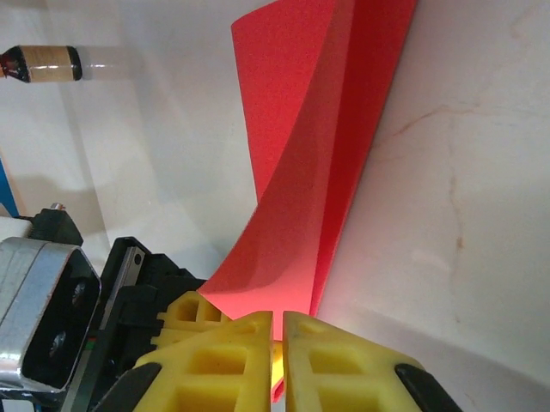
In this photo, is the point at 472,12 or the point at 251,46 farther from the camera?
the point at 251,46

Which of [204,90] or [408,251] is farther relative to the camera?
[204,90]

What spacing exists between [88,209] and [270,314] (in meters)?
0.69

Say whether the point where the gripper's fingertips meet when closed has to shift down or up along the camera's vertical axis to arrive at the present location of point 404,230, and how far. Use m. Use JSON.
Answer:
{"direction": "up", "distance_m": 0.026}

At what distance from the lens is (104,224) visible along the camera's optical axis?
0.69 m

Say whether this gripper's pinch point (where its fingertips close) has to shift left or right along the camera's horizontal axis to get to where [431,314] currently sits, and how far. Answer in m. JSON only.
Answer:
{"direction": "right", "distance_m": 0.047}

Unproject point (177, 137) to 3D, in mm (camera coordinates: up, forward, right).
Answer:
(47, 233, -66)

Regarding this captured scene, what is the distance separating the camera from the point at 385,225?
10.8 cm

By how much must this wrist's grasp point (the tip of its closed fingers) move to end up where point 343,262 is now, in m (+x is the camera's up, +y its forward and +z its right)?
(0.012, 0.034, 0.025)

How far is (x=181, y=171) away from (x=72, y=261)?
13.5 cm

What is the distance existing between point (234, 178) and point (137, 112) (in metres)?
0.17

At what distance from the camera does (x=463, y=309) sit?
0.306 feet

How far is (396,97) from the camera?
9.3cm

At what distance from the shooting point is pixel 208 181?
0.21 m

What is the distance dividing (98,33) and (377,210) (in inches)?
13.99

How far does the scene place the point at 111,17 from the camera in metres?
0.29

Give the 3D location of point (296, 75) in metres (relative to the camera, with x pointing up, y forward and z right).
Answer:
(0.047, 0.120, 0.008)

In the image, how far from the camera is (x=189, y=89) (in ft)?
0.65

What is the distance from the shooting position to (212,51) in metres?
0.17

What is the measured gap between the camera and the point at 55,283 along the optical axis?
0.345ft

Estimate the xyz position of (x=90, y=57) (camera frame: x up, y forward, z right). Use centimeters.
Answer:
(17.5, 39.1, -21.4)

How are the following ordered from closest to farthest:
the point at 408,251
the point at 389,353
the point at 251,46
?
the point at 389,353, the point at 408,251, the point at 251,46

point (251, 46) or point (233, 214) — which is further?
point (233, 214)

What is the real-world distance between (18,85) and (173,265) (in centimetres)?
58.2

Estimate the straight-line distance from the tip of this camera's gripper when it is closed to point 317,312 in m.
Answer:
0.06

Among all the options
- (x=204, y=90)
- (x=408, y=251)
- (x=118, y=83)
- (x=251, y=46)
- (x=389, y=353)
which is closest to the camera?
(x=389, y=353)

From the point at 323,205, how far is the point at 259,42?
0.07 metres
